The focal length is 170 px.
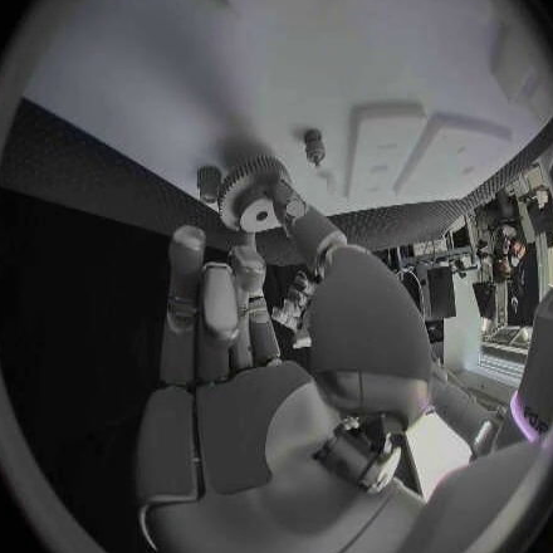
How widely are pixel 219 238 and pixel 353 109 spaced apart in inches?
10.86

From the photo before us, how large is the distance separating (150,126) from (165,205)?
0.110m

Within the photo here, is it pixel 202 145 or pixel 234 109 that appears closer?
pixel 234 109

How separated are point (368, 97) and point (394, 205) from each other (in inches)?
7.57

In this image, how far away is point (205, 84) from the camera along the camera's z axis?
60 mm

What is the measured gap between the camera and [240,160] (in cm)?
12.1

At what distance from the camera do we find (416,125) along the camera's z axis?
0.236 ft

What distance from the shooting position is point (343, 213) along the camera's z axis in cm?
24.1

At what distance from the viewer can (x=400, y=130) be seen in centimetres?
8.0

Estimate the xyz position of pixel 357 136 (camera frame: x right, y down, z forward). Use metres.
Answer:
(0.056, -0.077, 0.092)

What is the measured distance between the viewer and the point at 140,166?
10.2cm

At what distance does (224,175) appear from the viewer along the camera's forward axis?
134mm

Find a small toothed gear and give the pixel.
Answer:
(251, 208)

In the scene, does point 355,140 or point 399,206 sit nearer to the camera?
point 355,140

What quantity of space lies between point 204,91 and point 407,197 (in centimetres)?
25.6

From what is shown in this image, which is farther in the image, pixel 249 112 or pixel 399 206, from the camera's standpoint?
pixel 399 206

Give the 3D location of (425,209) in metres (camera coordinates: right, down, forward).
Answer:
(0.263, -0.092, 0.220)

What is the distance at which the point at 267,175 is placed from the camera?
0.357 ft
